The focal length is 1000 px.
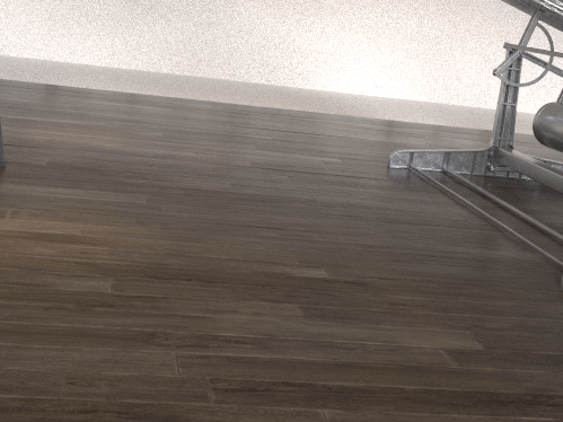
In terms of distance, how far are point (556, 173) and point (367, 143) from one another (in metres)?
1.33

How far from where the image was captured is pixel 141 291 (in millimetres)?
2184

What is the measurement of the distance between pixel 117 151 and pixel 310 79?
3.83 meters

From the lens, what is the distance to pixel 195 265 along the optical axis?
2.42 meters

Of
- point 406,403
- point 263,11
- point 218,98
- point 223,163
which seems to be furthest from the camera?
point 263,11

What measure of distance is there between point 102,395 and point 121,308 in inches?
17.0

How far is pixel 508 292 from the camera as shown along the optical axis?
252 centimetres

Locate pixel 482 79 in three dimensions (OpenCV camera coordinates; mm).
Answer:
(1564, -1017, 7675)

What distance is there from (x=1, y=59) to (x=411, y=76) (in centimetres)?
300

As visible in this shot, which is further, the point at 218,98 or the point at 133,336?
the point at 218,98

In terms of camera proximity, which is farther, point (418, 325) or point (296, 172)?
point (296, 172)

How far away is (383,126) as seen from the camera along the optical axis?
18.5ft

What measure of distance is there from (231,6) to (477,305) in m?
5.22

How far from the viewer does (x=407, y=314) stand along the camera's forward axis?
7.40ft

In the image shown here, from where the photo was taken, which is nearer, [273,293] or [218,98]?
[273,293]

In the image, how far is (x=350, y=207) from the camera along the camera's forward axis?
3.32 metres

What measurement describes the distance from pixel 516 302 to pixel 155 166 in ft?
5.19

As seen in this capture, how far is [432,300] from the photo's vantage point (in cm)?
238

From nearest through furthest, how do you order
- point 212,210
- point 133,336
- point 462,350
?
point 133,336
point 462,350
point 212,210

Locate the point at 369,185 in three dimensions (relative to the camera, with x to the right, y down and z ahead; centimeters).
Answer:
(33, -10, 376)

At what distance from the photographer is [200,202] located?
3117 millimetres

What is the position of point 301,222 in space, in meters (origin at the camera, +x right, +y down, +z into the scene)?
(0.06, 0.03, 3.00)

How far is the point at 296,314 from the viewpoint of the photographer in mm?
2165
